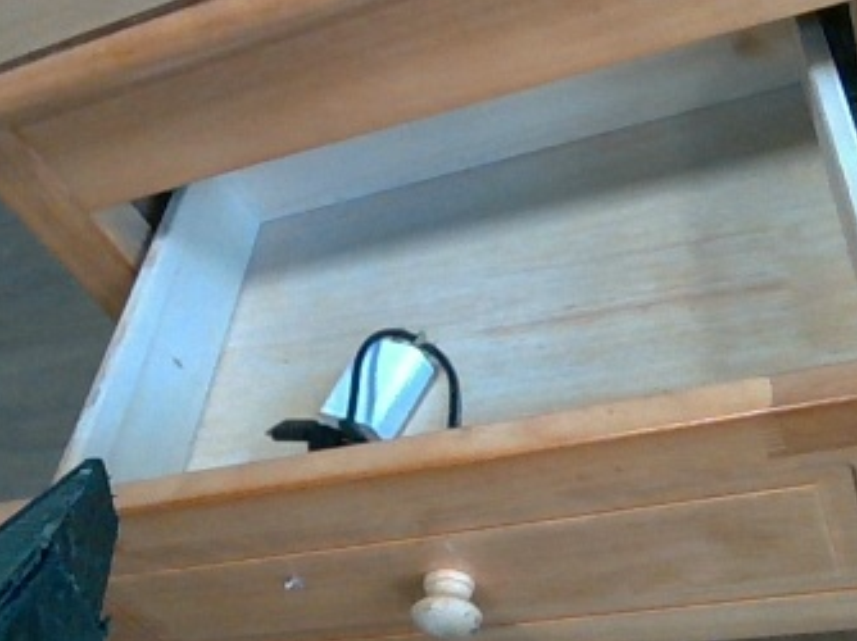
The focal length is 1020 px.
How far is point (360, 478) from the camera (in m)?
0.335
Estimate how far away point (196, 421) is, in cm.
54.0
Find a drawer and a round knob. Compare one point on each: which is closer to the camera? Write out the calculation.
Drawer: pixel (717, 442), depth ≈ 30.2 cm
Round knob: pixel (447, 614), depth ≈ 35.7 cm
Compare the depths: 30.2 < 35.7
Answer: drawer
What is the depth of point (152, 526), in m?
0.373
